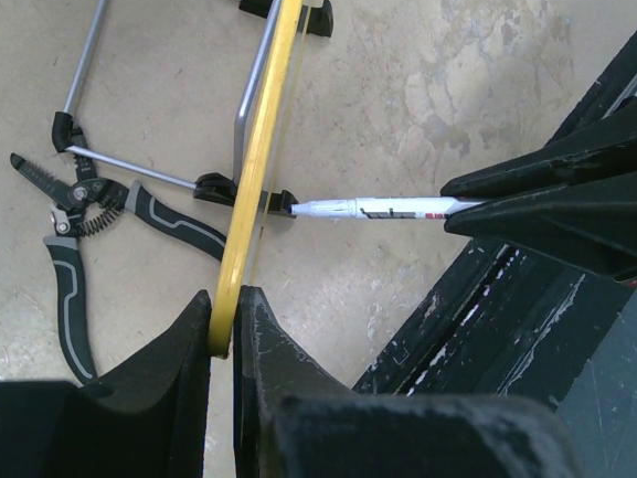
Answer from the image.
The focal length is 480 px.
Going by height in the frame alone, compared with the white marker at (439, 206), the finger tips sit lower.
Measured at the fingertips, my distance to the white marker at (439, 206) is 115 mm.
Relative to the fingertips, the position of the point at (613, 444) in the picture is lower.
